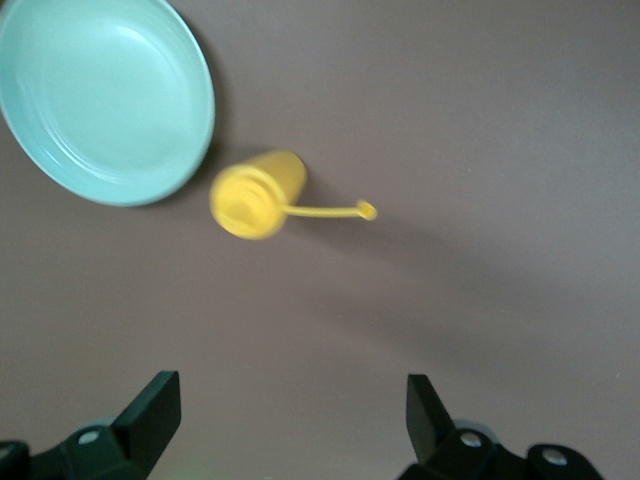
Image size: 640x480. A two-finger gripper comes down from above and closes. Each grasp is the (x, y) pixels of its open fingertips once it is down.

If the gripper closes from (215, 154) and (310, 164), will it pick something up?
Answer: No

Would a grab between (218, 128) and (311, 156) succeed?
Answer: No

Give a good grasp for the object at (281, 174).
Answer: [[260, 257], [273, 134]]

